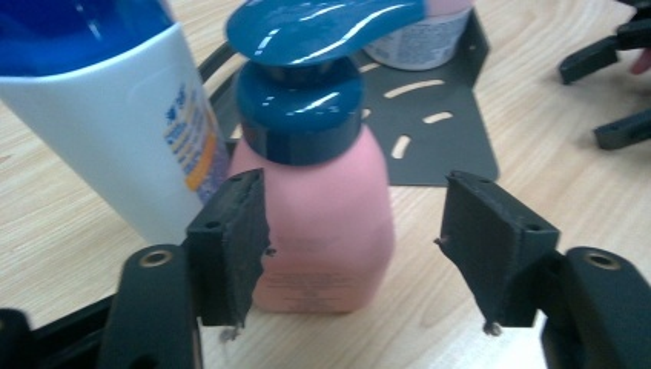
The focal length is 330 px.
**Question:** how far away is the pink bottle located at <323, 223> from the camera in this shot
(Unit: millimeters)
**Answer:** about 109 millimeters

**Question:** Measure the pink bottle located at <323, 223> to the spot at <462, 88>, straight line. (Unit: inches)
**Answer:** about 9.1 inches

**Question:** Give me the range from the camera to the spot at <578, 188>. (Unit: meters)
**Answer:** about 0.226 meters

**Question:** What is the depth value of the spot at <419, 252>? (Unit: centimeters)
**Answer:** about 20.0 centimeters

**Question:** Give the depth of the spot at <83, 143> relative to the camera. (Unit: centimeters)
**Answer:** about 8.1 centimeters

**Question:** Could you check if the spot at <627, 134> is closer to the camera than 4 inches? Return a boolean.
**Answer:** false

